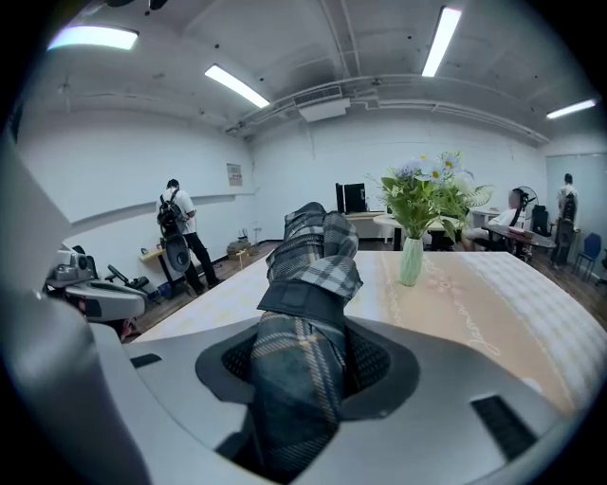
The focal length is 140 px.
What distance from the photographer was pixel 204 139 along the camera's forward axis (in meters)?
2.529

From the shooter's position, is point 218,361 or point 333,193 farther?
point 333,193

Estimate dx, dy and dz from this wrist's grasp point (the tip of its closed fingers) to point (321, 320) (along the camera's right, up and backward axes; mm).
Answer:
(16, 11, 34)

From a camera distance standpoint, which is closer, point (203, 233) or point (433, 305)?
point (433, 305)

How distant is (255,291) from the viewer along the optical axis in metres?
0.406

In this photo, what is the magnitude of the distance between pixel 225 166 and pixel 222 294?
13.188ft

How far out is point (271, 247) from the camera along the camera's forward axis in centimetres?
399.9

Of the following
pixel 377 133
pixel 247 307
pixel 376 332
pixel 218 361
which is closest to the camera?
pixel 218 361

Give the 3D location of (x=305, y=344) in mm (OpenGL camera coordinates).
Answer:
(0, -50, -63)

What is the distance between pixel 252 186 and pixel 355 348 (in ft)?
15.737

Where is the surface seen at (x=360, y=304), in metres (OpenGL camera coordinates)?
(0.125, -0.138, -0.299)

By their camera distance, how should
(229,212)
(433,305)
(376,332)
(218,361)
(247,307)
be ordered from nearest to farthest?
(218,361) → (376,332) → (433,305) → (247,307) → (229,212)

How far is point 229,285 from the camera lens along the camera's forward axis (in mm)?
451

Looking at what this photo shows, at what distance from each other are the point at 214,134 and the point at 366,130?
3732 millimetres

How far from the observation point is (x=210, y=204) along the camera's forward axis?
9.792 feet

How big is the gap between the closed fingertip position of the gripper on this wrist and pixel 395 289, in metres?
0.330

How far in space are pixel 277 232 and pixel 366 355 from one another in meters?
4.354

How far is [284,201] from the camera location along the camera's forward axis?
396.8 cm

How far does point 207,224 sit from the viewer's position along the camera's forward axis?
2.951 m

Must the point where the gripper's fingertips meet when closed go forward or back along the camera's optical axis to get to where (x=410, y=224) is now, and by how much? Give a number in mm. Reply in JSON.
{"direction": "forward", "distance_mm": 174}

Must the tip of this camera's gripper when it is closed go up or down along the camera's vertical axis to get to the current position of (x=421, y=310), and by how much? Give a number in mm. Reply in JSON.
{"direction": "down", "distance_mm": 88}

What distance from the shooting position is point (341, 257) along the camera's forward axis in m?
0.098

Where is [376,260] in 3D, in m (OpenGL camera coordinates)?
(0.260, -0.063, -0.497)

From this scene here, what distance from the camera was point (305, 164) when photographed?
3479 mm

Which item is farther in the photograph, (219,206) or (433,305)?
(219,206)

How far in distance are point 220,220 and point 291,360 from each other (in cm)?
391.5

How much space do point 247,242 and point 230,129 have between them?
3167mm
